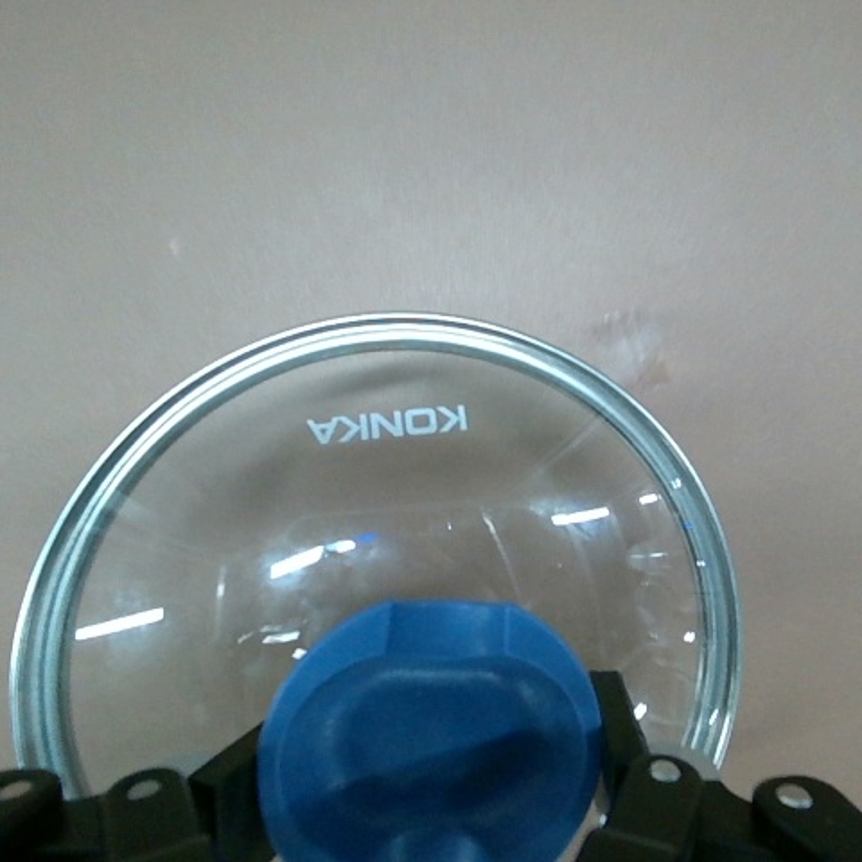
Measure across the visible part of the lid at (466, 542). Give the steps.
Physical size ≈ 15.4 cm
Edge pixels: (35, 563), (719, 530)
Apparent size = √((719 − 35)² + (563 − 530)²) = 685 px
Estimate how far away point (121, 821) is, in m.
0.102
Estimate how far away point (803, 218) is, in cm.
25.6
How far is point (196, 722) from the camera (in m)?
0.175
